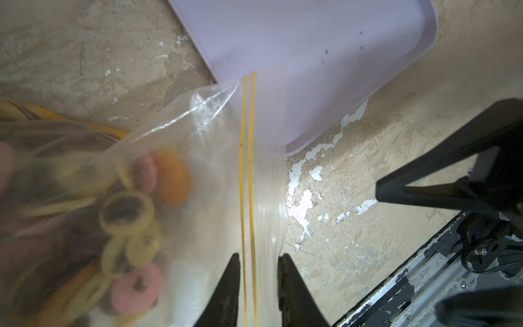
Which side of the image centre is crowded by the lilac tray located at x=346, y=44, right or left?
right

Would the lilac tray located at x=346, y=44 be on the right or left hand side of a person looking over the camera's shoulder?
right

